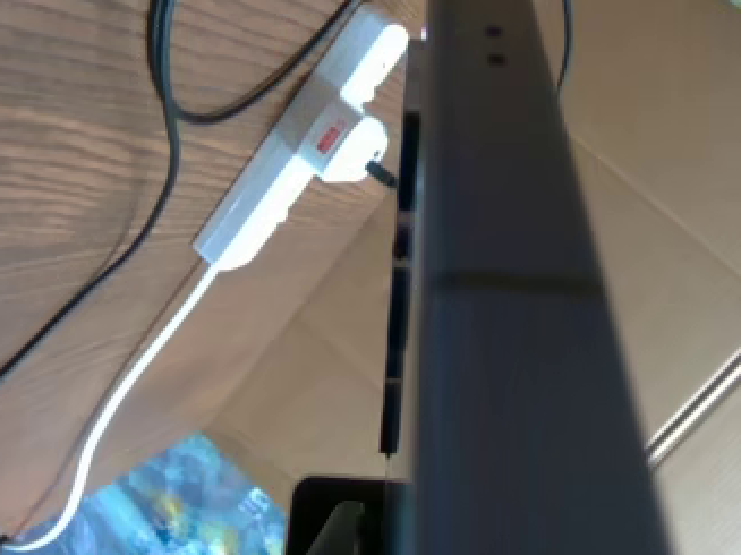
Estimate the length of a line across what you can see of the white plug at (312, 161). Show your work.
Actual span: about 20.2 cm
Edge pixels: (240, 265), (405, 30)
Span in pixels = sqrt((405 - 240)^2 + (265 - 30)^2) = 287 px
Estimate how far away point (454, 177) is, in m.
0.078
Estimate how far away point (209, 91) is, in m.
0.393
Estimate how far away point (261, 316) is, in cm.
79.5
